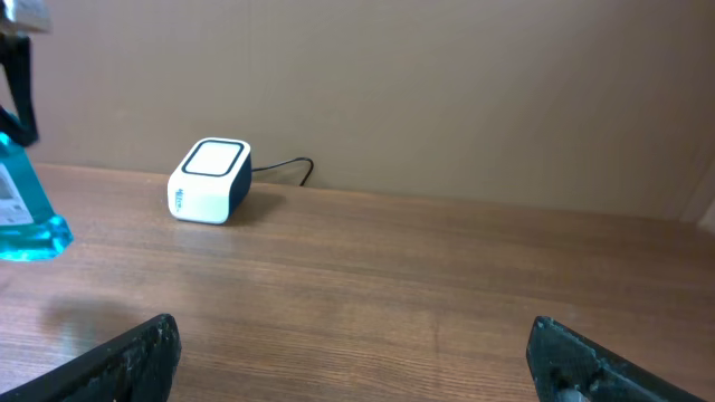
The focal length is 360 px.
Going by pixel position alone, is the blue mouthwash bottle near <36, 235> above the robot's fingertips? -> Yes.
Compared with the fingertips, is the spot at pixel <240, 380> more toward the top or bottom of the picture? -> Bottom.
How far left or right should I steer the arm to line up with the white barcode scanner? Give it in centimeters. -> Left 20.0 cm.
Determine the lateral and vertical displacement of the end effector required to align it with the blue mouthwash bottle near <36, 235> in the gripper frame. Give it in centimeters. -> Left 27.0 cm, down 8.2 cm.
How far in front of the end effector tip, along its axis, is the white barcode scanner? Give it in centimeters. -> Around 38.7 cm.
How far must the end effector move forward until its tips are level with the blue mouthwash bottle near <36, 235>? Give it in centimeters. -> Around 19.0 cm.
